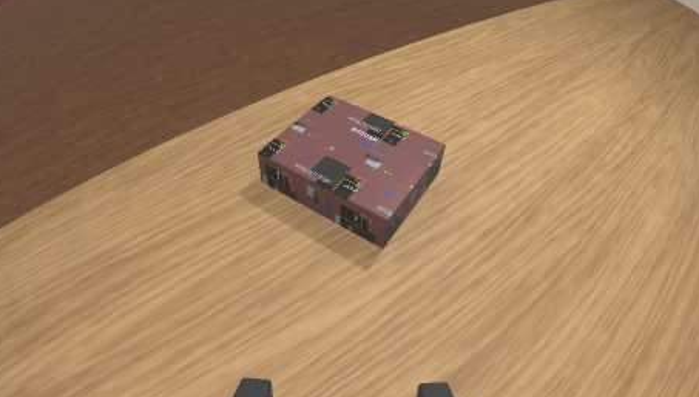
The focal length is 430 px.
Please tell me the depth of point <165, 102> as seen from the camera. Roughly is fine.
1764 mm.

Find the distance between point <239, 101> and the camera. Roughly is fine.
1779 mm.

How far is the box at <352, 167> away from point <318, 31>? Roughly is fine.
2104 mm.

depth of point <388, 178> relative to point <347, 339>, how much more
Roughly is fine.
52 mm.

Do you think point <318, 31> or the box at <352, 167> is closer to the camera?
The box at <352, 167>.

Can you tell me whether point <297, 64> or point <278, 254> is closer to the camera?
Point <278, 254>.

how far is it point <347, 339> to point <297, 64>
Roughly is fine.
1884 mm.

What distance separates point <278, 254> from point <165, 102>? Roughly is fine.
1694 mm.

